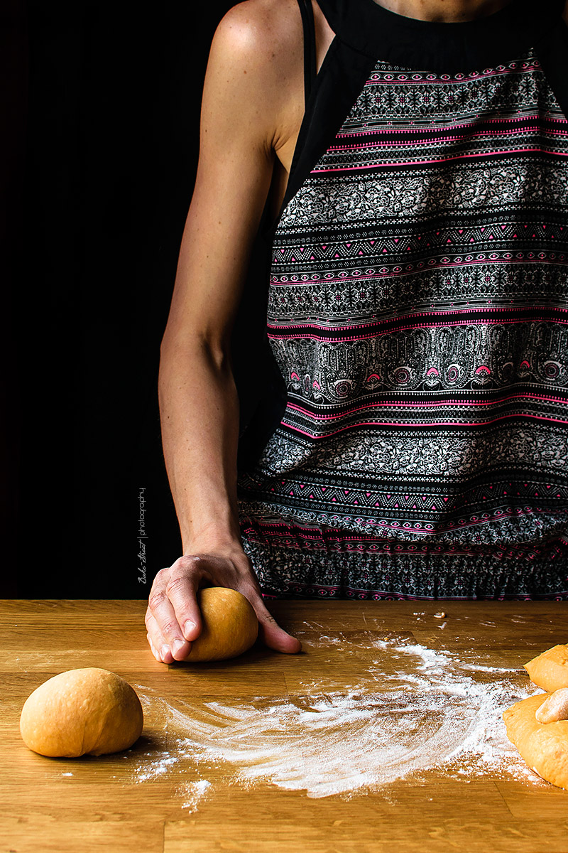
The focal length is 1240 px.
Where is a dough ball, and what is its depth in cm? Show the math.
Location: (82, 715)
Edge pixels: (20, 722), (141, 707)
Span in the image = √((141 - 20)² + (722 - 707)²) = 122 px
Real span ≈ 10.5 cm
Distance = focal length · real span / span in the image = 1240 · 10.5 / 122 = 106.7 cm
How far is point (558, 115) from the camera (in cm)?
145.6
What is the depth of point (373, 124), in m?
1.44
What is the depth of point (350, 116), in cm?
143.7
